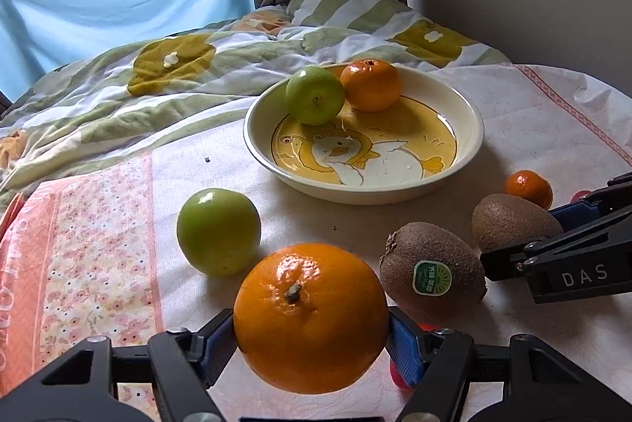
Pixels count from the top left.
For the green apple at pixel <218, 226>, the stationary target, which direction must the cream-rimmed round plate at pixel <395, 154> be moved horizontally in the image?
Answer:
left
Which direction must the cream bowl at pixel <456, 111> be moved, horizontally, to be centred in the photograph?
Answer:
left
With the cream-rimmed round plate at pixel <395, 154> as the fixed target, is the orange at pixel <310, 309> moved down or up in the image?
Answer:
up
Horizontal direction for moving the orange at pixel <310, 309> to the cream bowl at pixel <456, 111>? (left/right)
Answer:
right
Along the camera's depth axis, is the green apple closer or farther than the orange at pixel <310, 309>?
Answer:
farther
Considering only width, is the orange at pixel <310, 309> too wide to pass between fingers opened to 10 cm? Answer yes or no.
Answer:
no
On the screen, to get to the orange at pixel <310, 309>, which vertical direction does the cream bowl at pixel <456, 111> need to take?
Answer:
down
